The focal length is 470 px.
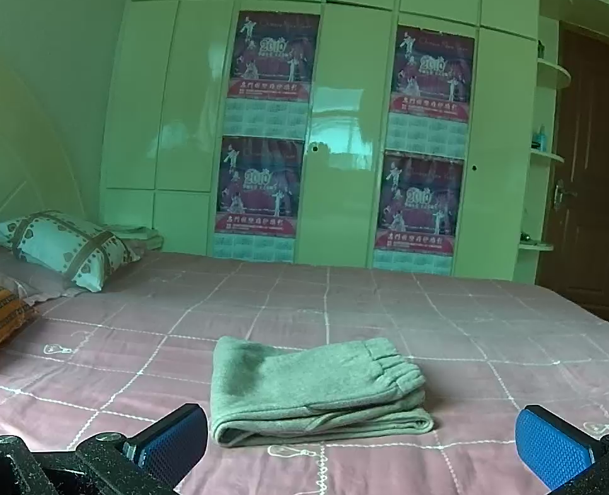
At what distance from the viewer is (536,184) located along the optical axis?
263.2cm

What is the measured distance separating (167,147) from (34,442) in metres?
1.911

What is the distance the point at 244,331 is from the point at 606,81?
116.84 inches

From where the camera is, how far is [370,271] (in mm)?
1701

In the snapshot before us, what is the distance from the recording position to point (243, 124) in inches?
86.51

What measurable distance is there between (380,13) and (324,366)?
6.390 feet

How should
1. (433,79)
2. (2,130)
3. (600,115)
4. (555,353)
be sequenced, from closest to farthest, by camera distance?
1. (555,353)
2. (2,130)
3. (433,79)
4. (600,115)

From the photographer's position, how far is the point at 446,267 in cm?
229.0

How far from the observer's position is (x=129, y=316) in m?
0.953

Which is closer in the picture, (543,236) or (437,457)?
(437,457)

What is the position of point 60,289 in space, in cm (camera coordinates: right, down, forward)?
(-60.0, 8.7, 104.9)

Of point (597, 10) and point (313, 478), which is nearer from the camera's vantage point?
point (313, 478)

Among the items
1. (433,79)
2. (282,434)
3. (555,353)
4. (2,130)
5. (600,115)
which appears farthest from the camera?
(600,115)

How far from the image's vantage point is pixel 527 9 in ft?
6.801

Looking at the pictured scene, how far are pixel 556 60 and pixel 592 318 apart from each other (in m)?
2.122

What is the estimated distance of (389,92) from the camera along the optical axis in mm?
2170

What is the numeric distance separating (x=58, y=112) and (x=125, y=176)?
0.599 m

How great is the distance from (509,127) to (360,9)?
3.094 ft

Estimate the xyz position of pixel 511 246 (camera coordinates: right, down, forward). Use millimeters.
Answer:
(1052, -18, 2270)

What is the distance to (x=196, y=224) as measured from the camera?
2.268 meters

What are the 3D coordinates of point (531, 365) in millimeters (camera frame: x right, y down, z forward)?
(441, 226, 834)

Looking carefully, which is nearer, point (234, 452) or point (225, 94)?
point (234, 452)

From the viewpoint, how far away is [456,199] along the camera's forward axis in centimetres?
224.5
